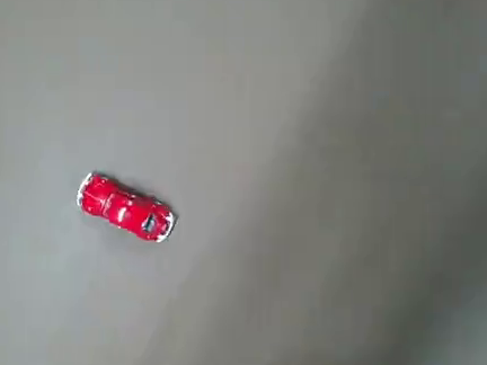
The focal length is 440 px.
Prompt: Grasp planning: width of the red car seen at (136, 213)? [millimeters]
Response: 43 mm

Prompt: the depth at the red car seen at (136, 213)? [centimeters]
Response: 50.0 cm

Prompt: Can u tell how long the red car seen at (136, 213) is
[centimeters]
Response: 11.7 cm

